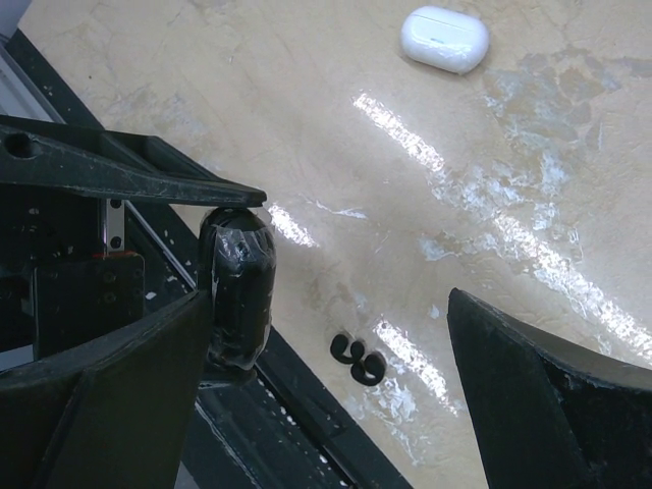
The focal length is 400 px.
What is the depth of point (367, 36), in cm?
33.6
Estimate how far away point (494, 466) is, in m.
0.106
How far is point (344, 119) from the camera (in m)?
0.338
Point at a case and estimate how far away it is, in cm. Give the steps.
Position in the image: (235, 289)
Endpoints: (234, 371), (238, 209)
Size in the image = sqrt((238 - 234)^2 + (371 - 209)^2) = 162 px
Actual size ≈ 6.5 cm
Distance = focal length * actual size / size in the image = 400 * 6.5 / 162 = 16.0 cm
